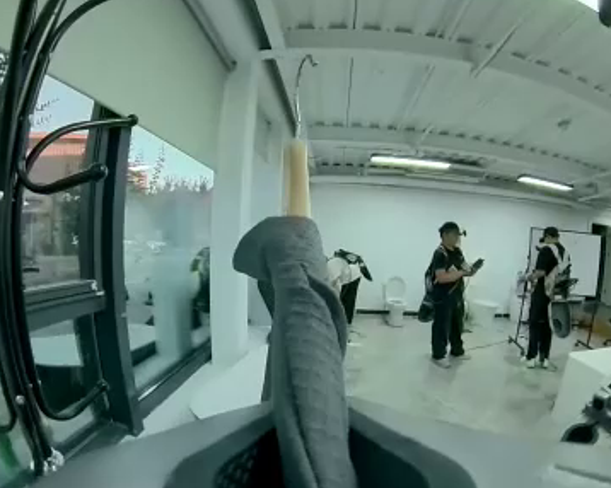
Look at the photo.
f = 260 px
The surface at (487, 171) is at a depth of 3.69 metres.
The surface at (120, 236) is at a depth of 0.86 metres.
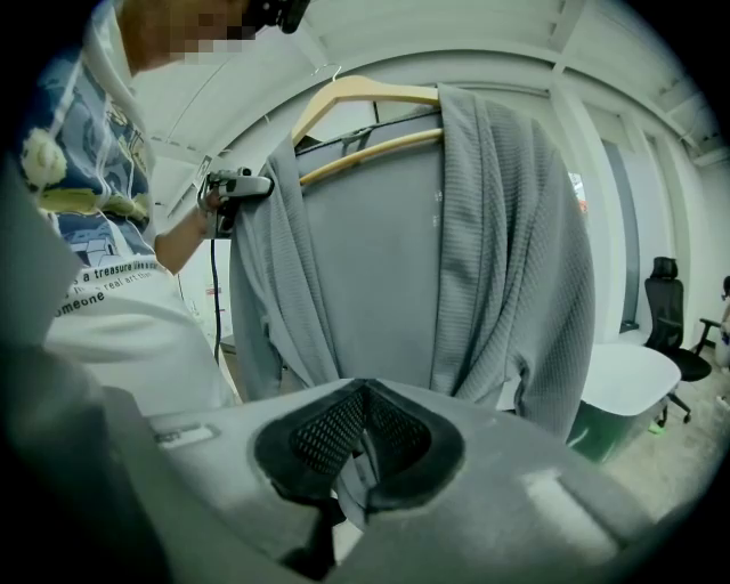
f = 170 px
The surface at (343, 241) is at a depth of 0.18 metres.
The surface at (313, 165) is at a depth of 0.18 metres.
